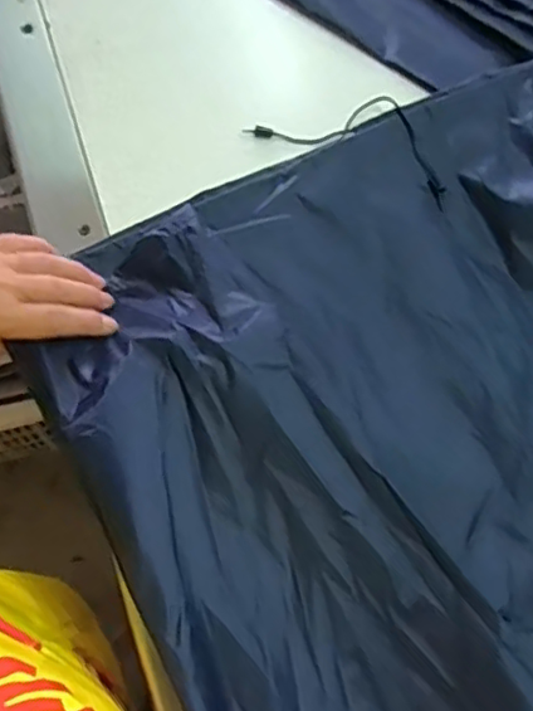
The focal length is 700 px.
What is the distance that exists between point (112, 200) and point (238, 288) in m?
0.135

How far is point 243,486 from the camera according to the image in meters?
0.424

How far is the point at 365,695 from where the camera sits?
1.310ft

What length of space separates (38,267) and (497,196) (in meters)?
0.337

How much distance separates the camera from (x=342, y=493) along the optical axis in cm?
43.1

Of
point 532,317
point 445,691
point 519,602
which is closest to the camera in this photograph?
point 445,691

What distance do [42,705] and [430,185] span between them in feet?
1.415

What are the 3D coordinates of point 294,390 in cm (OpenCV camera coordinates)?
(1.8, 2.2, 44.1)

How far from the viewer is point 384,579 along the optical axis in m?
0.415

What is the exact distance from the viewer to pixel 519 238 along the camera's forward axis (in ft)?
1.733

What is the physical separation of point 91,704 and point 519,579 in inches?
10.54

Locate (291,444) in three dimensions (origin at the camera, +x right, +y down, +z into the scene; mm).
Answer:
(15, 55, 430)

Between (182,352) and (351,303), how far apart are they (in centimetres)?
14.0

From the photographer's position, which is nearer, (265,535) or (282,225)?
(265,535)

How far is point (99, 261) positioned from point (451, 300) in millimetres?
256

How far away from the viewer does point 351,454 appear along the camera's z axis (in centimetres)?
44.4

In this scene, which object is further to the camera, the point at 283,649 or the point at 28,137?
the point at 28,137

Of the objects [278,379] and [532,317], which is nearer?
[278,379]

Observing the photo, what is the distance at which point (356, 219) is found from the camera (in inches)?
20.95

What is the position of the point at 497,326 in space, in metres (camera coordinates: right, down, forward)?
(0.168, -0.021, 0.513)

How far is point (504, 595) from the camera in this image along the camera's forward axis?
44.0 centimetres

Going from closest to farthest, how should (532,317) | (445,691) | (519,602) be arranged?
1. (445,691)
2. (519,602)
3. (532,317)

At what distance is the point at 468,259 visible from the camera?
53.0cm
